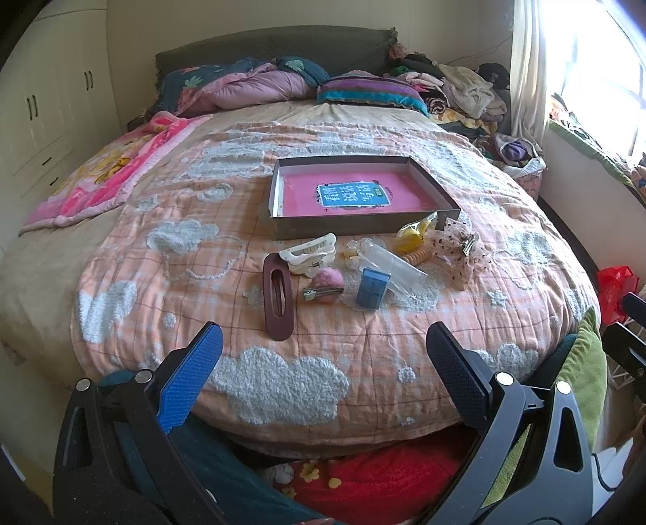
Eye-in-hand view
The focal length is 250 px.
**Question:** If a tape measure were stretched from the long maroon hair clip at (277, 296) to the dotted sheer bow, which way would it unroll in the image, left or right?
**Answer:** right

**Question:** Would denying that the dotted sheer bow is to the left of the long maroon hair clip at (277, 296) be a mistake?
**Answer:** no

